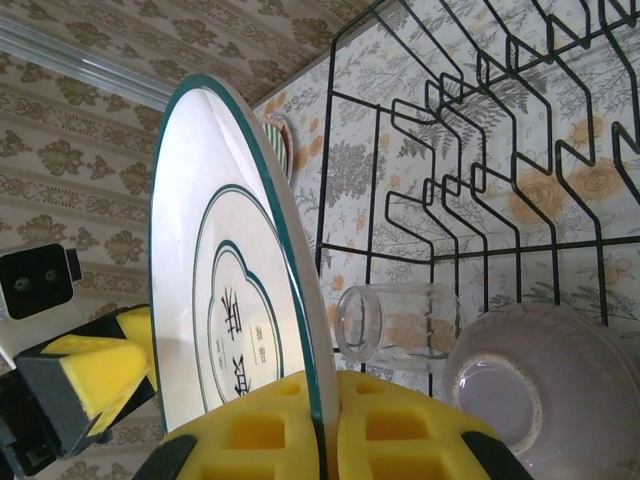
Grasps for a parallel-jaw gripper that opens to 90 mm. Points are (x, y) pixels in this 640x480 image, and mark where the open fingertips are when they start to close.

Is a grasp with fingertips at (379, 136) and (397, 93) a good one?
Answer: Yes

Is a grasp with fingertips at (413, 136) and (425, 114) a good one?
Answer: No

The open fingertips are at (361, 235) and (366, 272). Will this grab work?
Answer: Yes

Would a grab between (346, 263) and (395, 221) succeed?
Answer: Yes

